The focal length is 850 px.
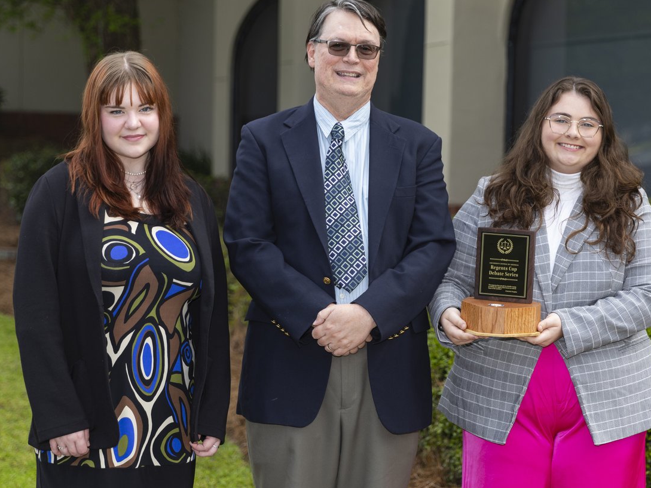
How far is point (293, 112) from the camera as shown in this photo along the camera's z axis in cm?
337

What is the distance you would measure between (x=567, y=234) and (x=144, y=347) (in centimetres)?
161

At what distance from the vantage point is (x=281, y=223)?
320cm

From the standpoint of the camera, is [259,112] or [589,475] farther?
[259,112]

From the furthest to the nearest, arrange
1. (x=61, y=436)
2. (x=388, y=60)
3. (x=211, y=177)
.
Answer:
1. (x=211, y=177)
2. (x=388, y=60)
3. (x=61, y=436)

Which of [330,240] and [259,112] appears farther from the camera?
[259,112]

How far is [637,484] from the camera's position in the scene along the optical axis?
3182 mm

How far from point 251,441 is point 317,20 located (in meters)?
1.64

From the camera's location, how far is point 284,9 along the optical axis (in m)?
13.1

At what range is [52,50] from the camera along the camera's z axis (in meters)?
18.6

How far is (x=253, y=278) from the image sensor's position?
3.07 m

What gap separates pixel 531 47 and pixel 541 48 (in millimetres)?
142

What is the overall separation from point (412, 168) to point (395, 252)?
0.34m

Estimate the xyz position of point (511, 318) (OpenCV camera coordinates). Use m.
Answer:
(0.65, 0.26, 2.97)

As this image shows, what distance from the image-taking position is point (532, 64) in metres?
9.78

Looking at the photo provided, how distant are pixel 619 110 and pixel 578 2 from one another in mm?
1355

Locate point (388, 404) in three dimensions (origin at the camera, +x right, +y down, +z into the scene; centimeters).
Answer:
(24, 59, 317)

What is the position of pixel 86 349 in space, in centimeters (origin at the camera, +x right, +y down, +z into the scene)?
(-82, 36, 293)

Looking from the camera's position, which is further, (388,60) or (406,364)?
(388,60)

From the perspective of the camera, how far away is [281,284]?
9.95 feet

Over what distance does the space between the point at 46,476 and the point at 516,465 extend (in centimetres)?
169

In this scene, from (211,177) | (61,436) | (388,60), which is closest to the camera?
(61,436)

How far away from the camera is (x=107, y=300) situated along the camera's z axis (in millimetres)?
2953
